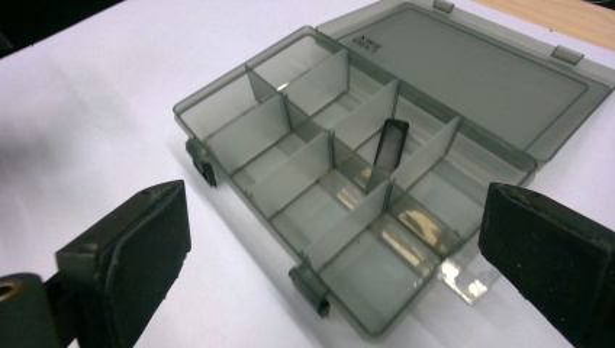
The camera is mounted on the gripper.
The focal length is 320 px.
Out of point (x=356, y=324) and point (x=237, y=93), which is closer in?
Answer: point (x=356, y=324)
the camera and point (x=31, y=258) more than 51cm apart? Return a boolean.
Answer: false
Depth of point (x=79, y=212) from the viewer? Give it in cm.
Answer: approximately 23.4cm
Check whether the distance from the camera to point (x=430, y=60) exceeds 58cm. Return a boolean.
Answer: false
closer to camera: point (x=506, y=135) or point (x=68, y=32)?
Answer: point (x=506, y=135)
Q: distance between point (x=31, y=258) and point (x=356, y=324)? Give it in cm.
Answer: approximately 22.8cm
